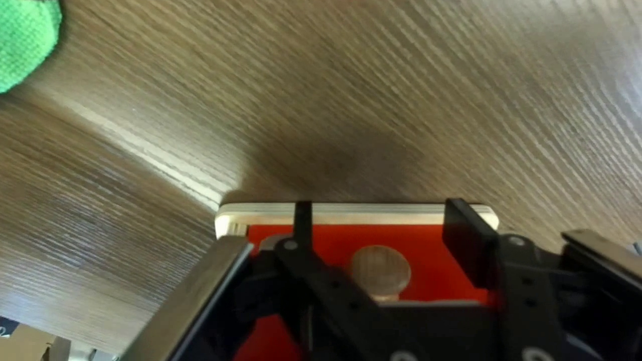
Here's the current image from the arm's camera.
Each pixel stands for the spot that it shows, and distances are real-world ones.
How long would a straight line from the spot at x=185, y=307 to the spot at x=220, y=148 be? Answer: 102 mm.
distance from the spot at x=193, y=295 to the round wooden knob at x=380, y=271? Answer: 95 mm.
